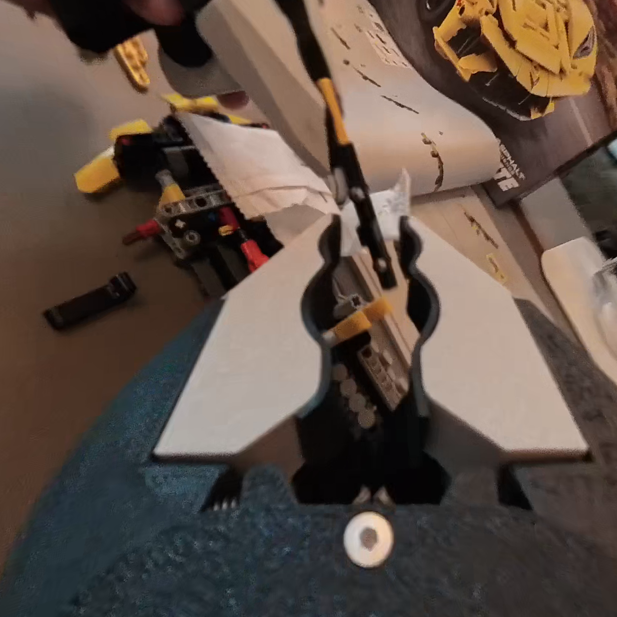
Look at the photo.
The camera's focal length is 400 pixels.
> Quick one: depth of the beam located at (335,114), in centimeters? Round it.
14 cm
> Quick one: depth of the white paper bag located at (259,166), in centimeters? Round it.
20 cm
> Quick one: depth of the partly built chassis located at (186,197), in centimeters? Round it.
21 cm
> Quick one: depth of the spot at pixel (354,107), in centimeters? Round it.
28 cm
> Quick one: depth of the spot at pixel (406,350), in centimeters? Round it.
26 cm
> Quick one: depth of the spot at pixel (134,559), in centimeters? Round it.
6 cm
